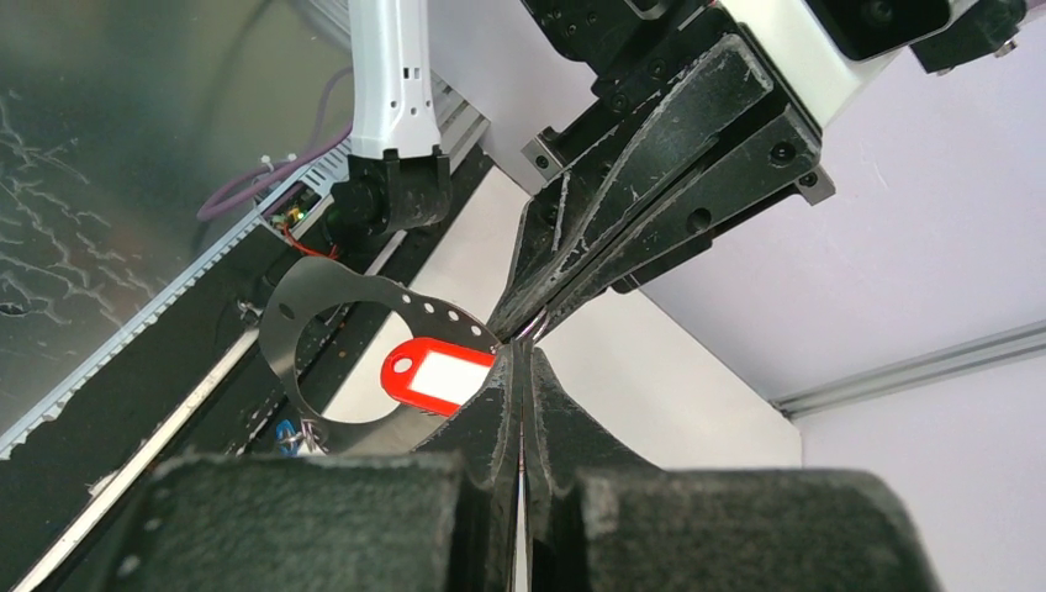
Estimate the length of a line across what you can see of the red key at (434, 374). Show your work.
True size ≈ 2.1 cm
Opposite edges: (426, 411), (443, 341)
Size in the image = sqrt((443 - 426)^2 + (411 - 341)^2) = 72 px
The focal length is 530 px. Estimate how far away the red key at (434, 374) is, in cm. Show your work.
Depth = focal length * true size / size in the image = 530 * 2.1 / 72 = 15.5 cm
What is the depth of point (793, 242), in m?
0.750
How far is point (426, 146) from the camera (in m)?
0.454
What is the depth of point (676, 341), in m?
0.825
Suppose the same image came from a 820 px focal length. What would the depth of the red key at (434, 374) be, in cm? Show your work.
Depth = focal length * true size / size in the image = 820 * 2.1 / 72 = 23.9 cm
